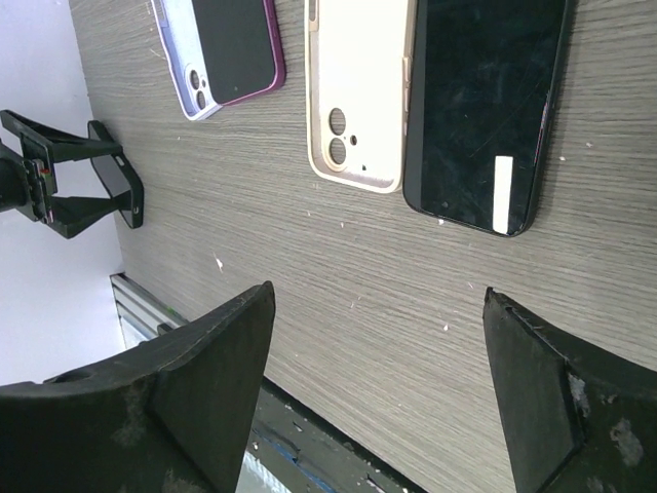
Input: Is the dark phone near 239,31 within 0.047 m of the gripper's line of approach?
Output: No
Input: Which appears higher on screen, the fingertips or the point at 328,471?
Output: The fingertips
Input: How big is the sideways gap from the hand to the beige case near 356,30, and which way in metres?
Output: Left by 0.013 m
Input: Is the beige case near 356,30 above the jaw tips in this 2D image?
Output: Yes
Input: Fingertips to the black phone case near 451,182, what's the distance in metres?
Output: 0.087 m
